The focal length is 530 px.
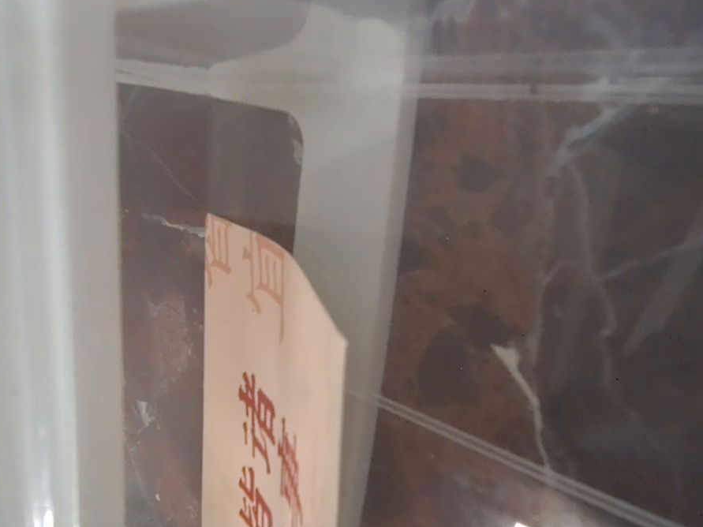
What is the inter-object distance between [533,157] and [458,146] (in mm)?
15

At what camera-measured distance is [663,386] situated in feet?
0.30

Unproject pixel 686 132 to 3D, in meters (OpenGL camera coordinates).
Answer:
(0.050, 0.018, -0.085)

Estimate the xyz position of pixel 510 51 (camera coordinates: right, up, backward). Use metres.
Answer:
(0.028, 0.035, -0.100)

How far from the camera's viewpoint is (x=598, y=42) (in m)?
0.09

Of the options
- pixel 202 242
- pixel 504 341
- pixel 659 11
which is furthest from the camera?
pixel 202 242

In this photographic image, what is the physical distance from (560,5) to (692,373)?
0.197 ft

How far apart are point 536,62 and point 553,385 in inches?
2.14

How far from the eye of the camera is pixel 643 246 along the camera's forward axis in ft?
0.29

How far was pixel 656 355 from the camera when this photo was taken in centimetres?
9.1

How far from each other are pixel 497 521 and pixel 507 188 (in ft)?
0.21

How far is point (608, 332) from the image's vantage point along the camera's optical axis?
9.5cm

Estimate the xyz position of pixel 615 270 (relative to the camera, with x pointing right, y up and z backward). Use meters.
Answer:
(0.044, -0.001, -0.093)

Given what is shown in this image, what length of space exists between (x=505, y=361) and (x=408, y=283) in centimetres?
2.6

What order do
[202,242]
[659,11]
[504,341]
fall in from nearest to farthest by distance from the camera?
1. [659,11]
2. [504,341]
3. [202,242]

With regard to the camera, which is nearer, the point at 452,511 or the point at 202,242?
the point at 452,511

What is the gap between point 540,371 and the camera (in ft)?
0.34

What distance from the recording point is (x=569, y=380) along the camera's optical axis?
0.326 ft

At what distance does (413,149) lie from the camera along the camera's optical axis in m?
0.11

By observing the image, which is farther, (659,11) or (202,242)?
(202,242)

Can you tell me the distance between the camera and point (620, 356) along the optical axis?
0.09m

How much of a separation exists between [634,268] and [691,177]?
15mm
